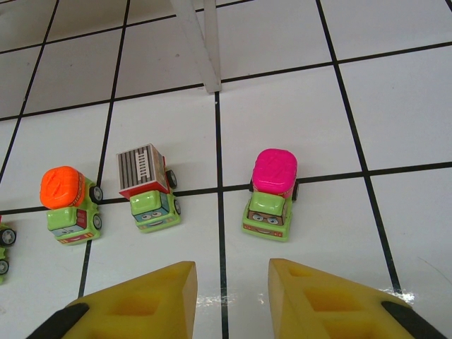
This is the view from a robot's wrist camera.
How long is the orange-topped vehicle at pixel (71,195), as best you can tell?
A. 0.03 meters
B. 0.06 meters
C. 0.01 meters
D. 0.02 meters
B.

